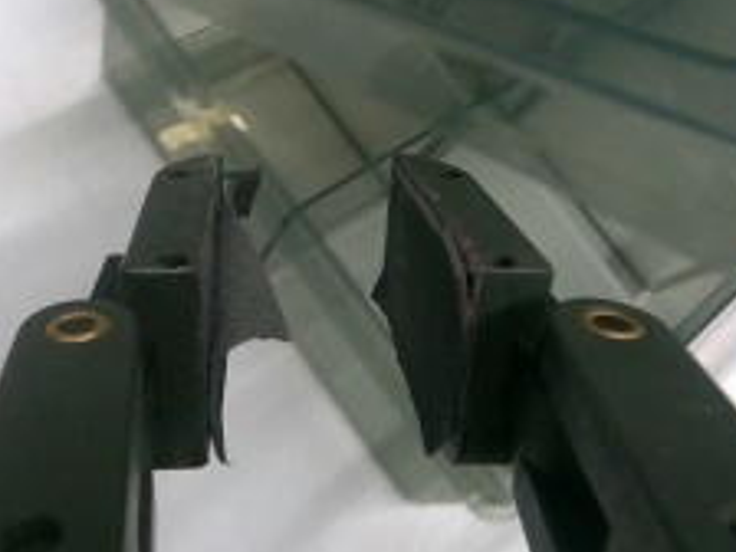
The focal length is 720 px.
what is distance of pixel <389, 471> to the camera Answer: approx. 6.4 inches
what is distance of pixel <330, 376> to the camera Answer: approx. 6.3 inches
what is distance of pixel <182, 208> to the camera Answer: approx. 3.6 inches
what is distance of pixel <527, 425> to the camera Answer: approx. 3.3 inches
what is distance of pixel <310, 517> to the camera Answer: approx. 6.0 inches
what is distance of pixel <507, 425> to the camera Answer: approx. 3.4 inches
